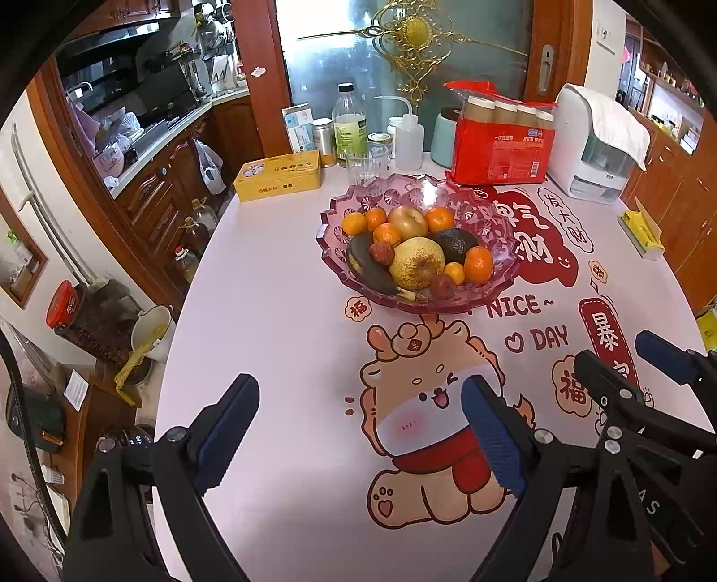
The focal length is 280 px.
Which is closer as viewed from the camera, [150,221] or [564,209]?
[564,209]

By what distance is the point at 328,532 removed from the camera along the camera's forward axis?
0.212m

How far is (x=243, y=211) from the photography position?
0.515 meters

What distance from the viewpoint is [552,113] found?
1.357 feet

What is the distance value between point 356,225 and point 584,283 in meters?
0.412

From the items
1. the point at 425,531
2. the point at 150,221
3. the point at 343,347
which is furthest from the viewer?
the point at 150,221

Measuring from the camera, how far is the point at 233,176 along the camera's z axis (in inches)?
73.07

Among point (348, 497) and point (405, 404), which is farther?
point (405, 404)

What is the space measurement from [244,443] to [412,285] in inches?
11.06

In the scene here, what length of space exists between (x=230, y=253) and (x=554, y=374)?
1.780 ft

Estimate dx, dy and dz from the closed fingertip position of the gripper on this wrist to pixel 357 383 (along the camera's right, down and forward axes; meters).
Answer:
(0.001, 0.056, 0.178)

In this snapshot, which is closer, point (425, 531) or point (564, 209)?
point (425, 531)

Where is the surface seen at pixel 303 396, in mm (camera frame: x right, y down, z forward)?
(-62, 108, 302)

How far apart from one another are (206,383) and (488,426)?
340mm

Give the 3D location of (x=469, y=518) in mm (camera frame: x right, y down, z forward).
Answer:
(120, 228, 208)

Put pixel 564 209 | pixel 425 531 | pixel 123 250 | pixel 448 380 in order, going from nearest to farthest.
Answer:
pixel 425 531
pixel 448 380
pixel 564 209
pixel 123 250

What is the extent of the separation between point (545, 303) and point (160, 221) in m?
1.555

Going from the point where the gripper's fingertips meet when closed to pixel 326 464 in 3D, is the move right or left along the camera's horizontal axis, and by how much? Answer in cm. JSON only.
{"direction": "left", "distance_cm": 3.2}

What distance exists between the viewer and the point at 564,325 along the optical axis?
1.071 feet

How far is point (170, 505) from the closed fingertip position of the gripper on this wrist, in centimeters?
10.1

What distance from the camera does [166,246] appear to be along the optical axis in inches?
45.35

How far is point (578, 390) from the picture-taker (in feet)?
0.888

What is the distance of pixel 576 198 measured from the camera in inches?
20.03

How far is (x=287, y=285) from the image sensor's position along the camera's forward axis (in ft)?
1.295

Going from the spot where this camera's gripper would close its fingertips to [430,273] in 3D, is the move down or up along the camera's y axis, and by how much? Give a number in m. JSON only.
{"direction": "up", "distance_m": 0.072}

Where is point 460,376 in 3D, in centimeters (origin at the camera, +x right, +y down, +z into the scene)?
(12.2, 8.6, 30.4)

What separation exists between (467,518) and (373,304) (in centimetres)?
29.3
